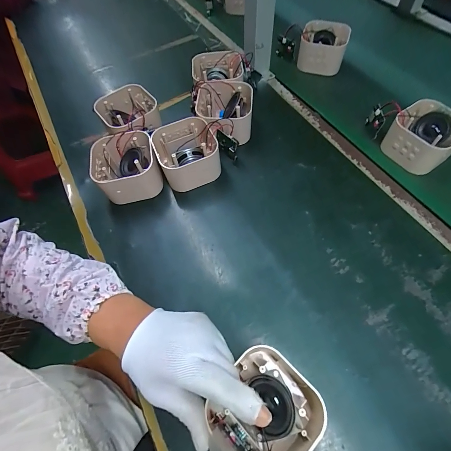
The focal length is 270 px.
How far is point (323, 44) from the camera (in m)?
0.530
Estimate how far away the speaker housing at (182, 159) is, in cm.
42.6
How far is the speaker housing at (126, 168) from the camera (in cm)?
41.9
